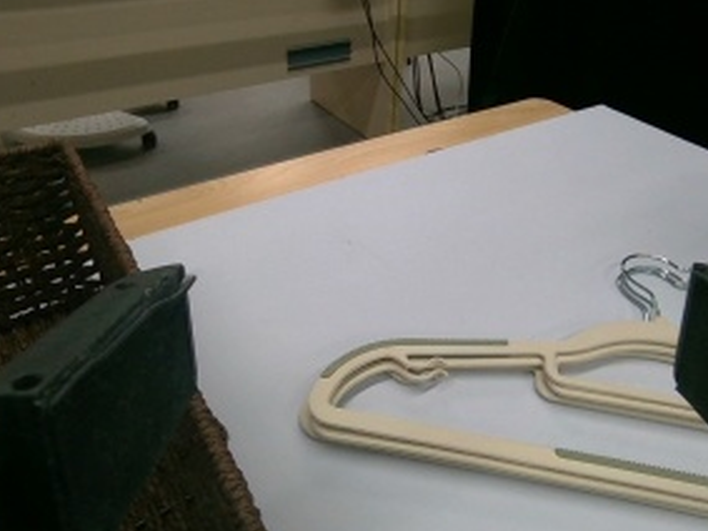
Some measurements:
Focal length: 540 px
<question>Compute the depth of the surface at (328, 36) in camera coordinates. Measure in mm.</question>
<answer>1568 mm</answer>
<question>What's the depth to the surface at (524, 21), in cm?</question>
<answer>138 cm</answer>
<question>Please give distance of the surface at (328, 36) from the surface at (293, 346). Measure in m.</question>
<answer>1.41 m</answer>
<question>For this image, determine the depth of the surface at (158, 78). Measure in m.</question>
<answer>1.40 m</answer>
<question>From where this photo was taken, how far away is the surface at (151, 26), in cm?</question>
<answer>133 cm</answer>
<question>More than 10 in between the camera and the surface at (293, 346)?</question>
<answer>yep</answer>
